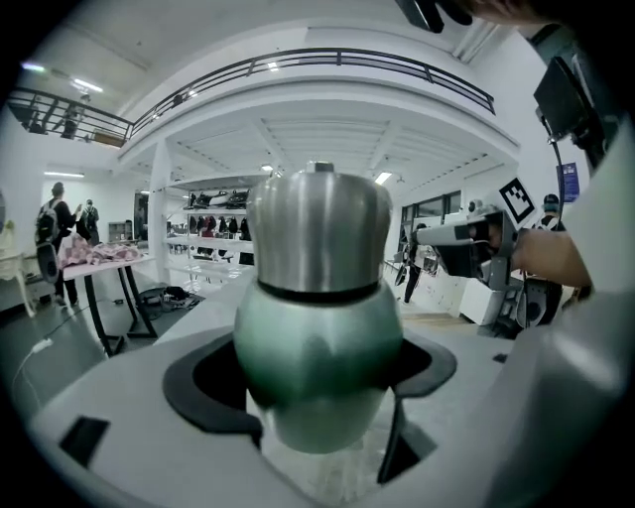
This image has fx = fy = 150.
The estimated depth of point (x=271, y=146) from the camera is 2.4 metres.
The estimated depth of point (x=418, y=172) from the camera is 3.0 metres.
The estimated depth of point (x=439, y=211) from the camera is 3.6 metres.
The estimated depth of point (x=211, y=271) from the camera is 1.8 metres.
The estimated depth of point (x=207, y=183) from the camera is 1.7 metres.
